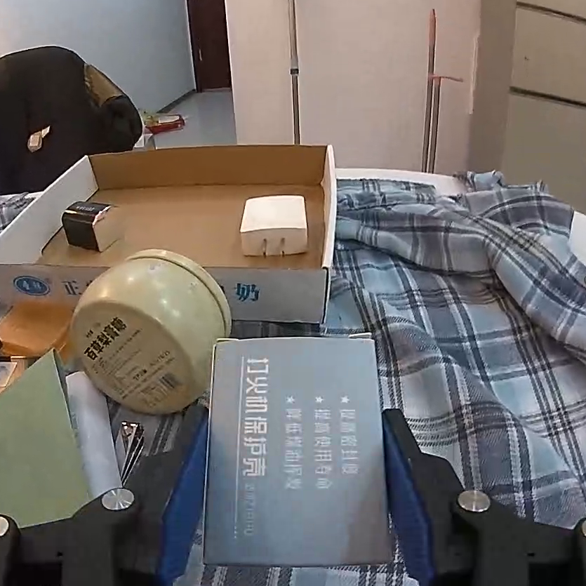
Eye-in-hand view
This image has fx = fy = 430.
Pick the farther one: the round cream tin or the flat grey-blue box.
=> the round cream tin
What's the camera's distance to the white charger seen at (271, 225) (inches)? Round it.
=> 11 in
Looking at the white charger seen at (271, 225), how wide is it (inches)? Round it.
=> 2 in
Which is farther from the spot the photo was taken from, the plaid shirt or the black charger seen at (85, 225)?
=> the black charger
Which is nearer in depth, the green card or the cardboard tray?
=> the green card
